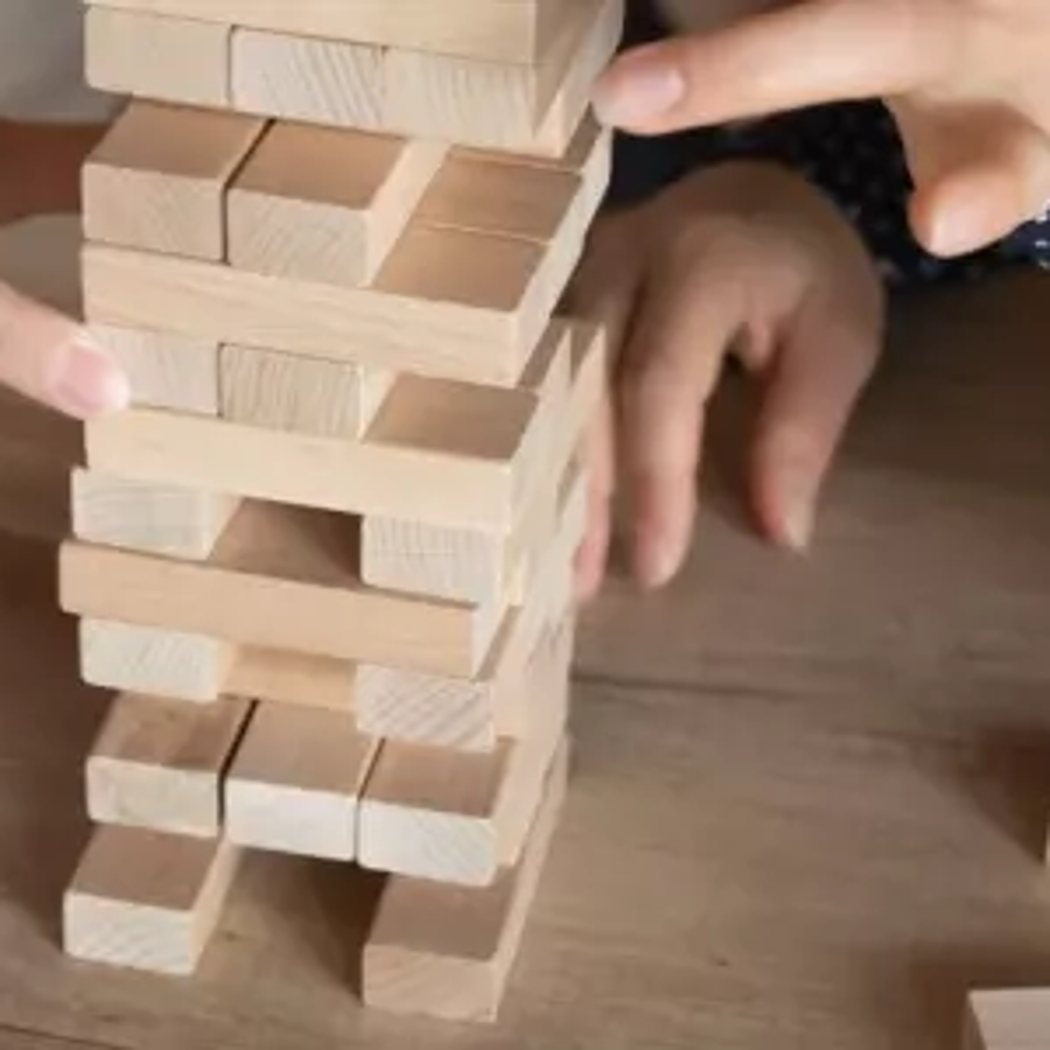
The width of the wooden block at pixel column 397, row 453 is 21 mm.
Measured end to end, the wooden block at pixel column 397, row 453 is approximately 76 mm.
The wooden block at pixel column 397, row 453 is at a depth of 844 mm.
